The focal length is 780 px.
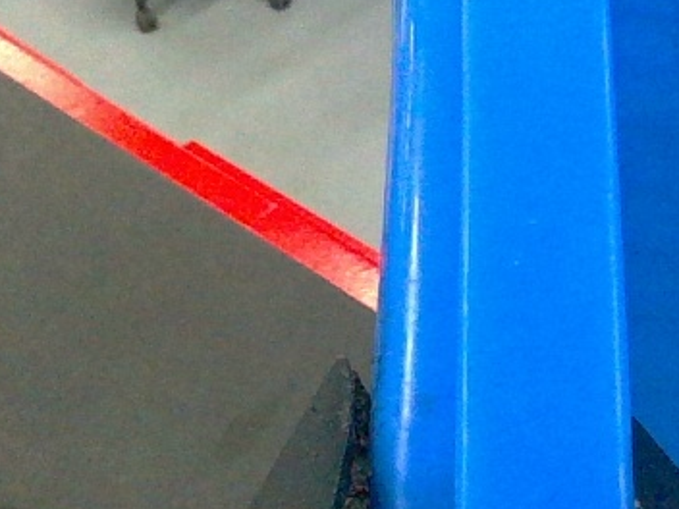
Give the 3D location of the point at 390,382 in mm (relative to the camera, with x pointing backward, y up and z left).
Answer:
(-81, -13, -5)

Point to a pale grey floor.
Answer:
(244,58)

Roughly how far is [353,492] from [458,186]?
3.2 cm

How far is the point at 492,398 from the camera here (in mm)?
68

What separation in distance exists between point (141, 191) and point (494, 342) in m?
0.49

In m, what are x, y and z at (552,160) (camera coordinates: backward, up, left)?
(-0.071, 0.009, -0.020)

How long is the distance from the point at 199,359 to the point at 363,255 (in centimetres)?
11.6

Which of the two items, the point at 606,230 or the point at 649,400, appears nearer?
the point at 606,230

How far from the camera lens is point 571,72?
0.239ft

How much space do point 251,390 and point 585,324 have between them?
0.37 meters

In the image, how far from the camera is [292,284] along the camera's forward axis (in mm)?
468

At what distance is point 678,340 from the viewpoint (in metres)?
0.23

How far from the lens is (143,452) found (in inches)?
15.84

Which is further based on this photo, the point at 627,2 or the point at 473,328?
the point at 627,2

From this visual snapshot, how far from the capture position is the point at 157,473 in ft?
1.29

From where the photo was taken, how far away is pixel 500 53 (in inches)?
2.92

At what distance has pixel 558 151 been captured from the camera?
0.07m

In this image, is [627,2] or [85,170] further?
[85,170]
